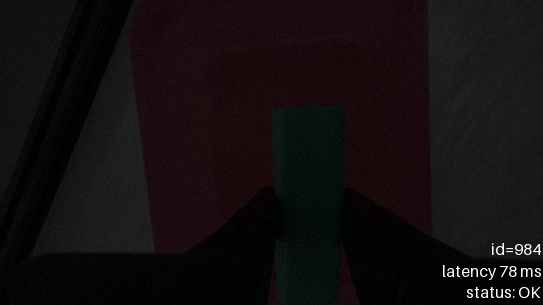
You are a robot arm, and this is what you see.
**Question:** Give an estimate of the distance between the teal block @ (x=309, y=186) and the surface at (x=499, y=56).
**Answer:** 16.2cm

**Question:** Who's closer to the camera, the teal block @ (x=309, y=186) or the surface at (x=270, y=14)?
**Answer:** the teal block @ (x=309, y=186)

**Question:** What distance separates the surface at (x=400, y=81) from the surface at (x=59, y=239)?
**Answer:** 27.5cm

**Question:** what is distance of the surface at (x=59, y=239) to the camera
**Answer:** 21.3cm

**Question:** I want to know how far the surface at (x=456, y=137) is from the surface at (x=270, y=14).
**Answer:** 14.3cm

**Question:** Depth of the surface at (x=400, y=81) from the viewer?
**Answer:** 17.3cm

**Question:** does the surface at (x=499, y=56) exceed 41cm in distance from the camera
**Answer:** nope

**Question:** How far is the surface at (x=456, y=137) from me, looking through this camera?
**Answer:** 17.2cm

